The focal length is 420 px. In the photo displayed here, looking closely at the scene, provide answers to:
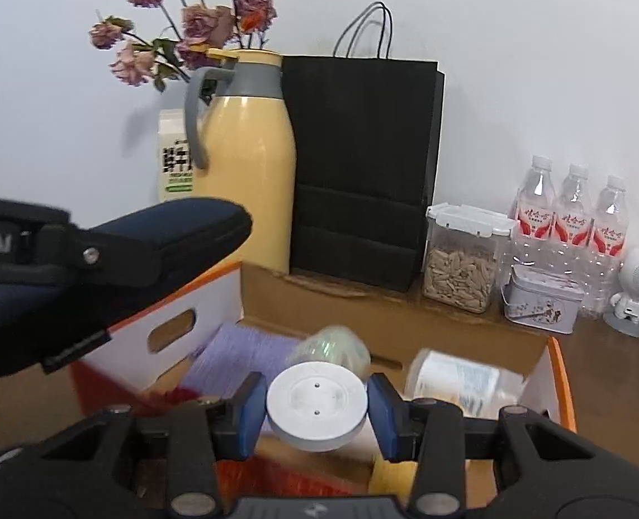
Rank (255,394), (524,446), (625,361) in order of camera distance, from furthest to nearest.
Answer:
(625,361) → (255,394) → (524,446)

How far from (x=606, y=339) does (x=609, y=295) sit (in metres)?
0.088

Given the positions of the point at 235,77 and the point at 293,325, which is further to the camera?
the point at 235,77

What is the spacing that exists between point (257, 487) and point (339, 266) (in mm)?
448

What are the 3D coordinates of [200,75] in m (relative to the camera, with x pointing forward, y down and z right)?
(0.434, -0.214, -0.136)

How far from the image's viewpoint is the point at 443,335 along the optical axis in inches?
14.34

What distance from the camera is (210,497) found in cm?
5.6

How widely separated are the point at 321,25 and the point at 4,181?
123.3 centimetres

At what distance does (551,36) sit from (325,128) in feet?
1.292

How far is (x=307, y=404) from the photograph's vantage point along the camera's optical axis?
12.2 cm

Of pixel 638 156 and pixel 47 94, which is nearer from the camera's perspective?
pixel 638 156

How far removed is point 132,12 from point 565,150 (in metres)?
0.937

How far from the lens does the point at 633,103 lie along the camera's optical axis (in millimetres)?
477

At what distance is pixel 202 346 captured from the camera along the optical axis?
389mm

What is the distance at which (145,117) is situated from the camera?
83.2cm

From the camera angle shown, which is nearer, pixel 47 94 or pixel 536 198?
pixel 536 198

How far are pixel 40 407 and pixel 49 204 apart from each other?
1.012 m

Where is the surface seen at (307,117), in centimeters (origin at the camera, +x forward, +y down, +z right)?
(59.4, -21.1, -1.8)

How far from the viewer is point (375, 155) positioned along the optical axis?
0.561m

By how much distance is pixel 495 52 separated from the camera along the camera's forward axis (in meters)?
0.549

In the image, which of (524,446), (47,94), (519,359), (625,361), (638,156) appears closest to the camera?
(524,446)

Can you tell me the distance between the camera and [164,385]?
0.327 metres

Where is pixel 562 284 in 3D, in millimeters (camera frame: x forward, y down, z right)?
(499, 29, 331)
